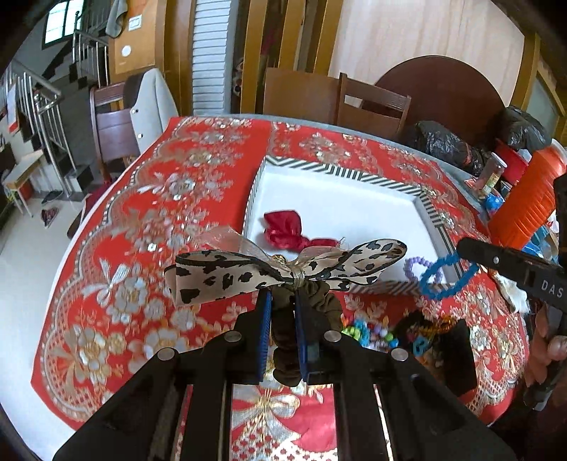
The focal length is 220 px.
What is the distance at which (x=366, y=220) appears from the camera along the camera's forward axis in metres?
0.341

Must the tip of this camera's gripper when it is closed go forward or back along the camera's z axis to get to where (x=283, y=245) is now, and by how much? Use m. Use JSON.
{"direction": "forward", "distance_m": 0.126}

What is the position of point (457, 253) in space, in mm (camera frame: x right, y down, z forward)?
(143, 13, 137)

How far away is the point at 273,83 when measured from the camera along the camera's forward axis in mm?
870

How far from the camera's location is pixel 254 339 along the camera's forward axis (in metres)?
0.081

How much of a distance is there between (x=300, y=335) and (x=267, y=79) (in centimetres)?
113.2

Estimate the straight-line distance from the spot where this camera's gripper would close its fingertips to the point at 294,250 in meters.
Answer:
0.134

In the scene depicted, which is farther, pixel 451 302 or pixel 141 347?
pixel 451 302

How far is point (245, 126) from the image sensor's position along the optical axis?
0.535m

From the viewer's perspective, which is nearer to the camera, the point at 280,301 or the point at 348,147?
the point at 280,301

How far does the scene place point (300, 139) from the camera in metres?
0.522

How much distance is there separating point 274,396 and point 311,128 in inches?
24.75

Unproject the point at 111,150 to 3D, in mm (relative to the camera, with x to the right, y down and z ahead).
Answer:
(-850, -431, 760)

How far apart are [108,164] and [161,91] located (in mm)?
550

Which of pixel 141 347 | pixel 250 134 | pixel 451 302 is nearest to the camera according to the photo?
pixel 141 347

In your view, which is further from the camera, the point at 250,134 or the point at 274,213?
the point at 250,134

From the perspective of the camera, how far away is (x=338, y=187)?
387 millimetres

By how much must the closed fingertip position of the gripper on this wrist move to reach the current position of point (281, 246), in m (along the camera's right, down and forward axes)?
(-0.003, -0.024, 0.125)

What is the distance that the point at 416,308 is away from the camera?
0.807 feet

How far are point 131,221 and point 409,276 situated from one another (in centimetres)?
42.6

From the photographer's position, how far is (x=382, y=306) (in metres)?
0.245

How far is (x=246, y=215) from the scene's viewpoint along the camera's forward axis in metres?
0.264

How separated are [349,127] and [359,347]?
41.89 inches

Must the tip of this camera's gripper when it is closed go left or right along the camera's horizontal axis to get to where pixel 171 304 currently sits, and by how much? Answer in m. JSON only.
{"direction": "left", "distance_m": 0.125}

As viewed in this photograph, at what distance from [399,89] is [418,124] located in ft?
1.074

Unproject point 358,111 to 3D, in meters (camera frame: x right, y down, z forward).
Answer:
(0.352, -0.602, 0.866)

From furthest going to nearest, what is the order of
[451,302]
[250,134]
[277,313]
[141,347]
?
[250,134]
[451,302]
[141,347]
[277,313]
